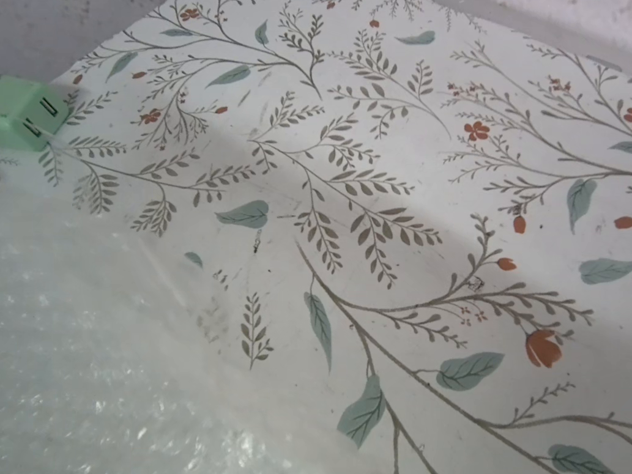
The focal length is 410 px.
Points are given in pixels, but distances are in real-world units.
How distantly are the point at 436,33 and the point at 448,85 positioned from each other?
5.0 centimetres

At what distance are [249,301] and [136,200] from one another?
0.107 m

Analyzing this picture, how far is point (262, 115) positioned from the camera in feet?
0.964

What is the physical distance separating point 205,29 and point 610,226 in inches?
12.76

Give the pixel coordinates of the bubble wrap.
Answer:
[40, 428]

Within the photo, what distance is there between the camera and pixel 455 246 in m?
0.204

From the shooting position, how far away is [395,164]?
243 millimetres

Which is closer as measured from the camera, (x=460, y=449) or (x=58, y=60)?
(x=460, y=449)

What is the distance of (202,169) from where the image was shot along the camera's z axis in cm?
28.2

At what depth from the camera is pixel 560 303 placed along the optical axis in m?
0.173

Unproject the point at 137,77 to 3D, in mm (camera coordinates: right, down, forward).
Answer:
(-126, -107, 350)

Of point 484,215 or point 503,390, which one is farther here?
point 484,215

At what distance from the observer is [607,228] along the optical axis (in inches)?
7.26

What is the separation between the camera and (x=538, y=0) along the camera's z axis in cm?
29.1

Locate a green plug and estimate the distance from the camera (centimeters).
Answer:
(12, 114), 31.5 centimeters

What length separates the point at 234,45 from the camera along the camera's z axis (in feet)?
1.122

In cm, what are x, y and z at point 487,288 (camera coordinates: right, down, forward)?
(8.4, 2.3, 18.7)

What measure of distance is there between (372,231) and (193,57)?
0.210m

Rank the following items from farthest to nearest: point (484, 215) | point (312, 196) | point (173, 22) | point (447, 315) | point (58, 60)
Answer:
point (58, 60) → point (173, 22) → point (312, 196) → point (484, 215) → point (447, 315)
